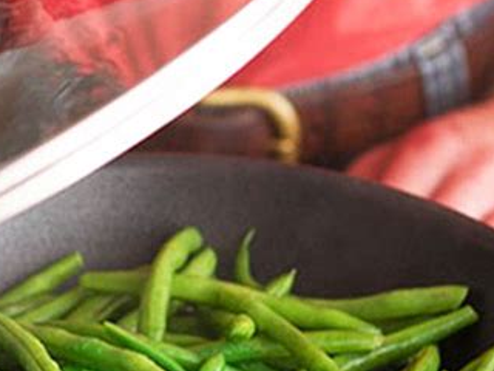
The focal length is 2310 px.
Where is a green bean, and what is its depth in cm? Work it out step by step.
Location: (229, 299)
Opposite edges: (84, 274), (377, 330)
Span in the image = √((377 - 84)² + (330 - 274)²) = 298 px
Actual span ≈ 11.0 cm
Distance from the camera = focal length · actual span / span in the image = 2310 · 11.0 / 298 = 85.3 cm
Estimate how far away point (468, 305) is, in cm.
86.6
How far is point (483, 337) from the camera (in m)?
0.857
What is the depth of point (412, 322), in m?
0.860
